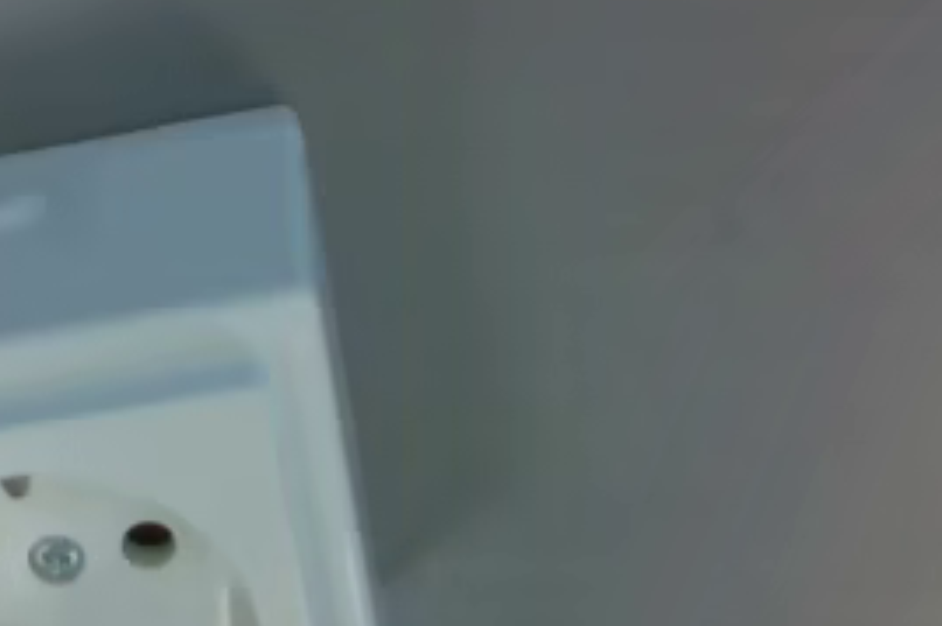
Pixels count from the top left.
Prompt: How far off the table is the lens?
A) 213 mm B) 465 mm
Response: A

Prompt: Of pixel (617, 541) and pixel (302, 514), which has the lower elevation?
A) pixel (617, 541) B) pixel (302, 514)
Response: A

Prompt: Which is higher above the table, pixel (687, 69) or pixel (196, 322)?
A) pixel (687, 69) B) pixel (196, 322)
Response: B

